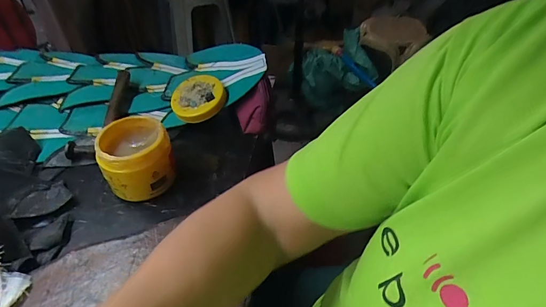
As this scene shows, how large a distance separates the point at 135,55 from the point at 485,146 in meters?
0.757

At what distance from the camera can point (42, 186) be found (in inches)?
19.96

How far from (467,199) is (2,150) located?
0.591 metres

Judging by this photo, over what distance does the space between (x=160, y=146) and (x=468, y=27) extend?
37.3 cm

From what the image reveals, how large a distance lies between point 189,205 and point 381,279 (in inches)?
12.56

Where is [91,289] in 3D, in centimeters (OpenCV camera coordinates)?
(-19.8, 14.9, 38.3)

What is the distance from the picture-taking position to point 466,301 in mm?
186

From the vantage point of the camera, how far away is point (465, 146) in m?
0.194

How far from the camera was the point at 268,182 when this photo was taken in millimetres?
315

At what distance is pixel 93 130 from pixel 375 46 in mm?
1086

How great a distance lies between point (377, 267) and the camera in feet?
0.799

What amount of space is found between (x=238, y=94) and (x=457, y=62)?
44.7 cm

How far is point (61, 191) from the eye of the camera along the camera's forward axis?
49.7 centimetres

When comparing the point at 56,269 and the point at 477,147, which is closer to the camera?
the point at 477,147

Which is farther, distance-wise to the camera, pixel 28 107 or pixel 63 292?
pixel 28 107

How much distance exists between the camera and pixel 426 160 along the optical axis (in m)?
0.223

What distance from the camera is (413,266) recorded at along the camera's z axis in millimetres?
214

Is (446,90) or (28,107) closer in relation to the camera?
(446,90)

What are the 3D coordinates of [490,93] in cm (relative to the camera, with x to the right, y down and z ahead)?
(11.7, -3.2, 18.8)

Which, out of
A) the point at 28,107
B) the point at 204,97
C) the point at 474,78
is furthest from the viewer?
the point at 28,107

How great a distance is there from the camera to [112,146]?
46.7 centimetres

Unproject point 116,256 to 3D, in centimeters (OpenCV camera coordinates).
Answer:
(-18.5, 12.1, 41.2)

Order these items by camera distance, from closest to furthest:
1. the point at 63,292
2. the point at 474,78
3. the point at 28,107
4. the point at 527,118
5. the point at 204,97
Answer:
the point at 527,118, the point at 474,78, the point at 63,292, the point at 204,97, the point at 28,107
